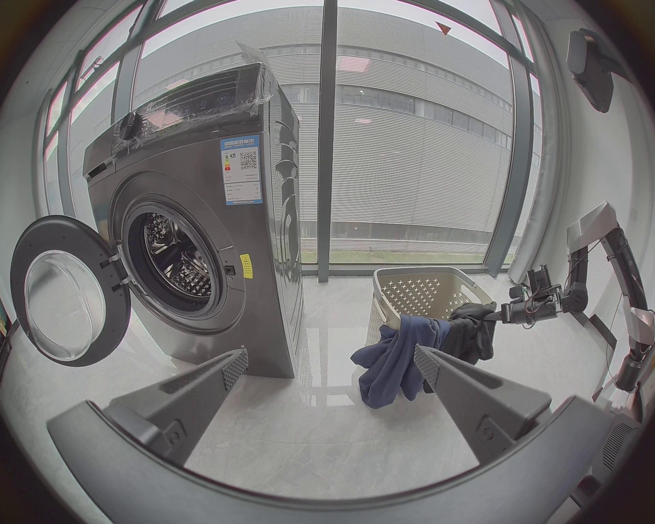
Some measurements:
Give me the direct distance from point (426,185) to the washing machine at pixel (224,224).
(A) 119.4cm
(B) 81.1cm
A
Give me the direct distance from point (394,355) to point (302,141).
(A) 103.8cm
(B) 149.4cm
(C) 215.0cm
A
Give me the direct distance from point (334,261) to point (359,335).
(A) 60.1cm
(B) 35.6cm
A
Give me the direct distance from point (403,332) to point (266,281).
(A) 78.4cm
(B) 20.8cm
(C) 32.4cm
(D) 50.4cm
C
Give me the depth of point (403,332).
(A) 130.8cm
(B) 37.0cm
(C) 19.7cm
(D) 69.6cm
B
